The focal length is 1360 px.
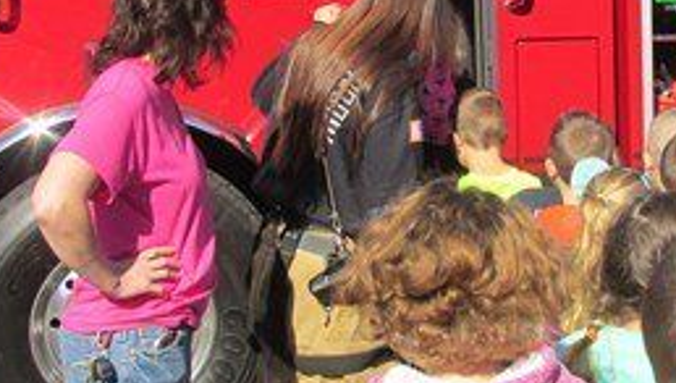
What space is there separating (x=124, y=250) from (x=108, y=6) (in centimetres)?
193

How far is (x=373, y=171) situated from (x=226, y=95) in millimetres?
1897

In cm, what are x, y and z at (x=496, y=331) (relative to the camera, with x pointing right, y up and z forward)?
(23, -20, 199)

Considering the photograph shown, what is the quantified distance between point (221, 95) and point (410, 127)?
6.16ft

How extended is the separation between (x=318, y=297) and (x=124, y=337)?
1.62 feet

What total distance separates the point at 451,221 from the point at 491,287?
0.12 meters

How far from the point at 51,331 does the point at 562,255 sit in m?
2.75

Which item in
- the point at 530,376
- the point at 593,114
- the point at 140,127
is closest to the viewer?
the point at 530,376

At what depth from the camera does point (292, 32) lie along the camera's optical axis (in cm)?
471

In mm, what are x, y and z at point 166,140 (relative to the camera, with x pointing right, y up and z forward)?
(-362, 110, 2966)

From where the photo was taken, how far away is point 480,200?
209 centimetres

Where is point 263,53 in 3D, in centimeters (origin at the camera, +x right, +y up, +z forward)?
(-26, 48, 476)

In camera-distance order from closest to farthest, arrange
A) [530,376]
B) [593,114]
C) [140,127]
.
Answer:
[530,376] → [140,127] → [593,114]

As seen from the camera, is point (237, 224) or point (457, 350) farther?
point (237, 224)

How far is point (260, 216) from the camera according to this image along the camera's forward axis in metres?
4.60

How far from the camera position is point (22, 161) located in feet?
15.2

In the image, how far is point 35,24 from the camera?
4.68 metres

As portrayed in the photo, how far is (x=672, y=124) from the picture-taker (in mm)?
4318

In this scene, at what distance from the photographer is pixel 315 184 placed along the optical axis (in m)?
3.06

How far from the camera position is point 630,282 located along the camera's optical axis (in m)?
2.51

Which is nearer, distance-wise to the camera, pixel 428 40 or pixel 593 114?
pixel 428 40

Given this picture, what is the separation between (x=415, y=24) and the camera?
3.01 m

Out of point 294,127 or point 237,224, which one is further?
point 237,224
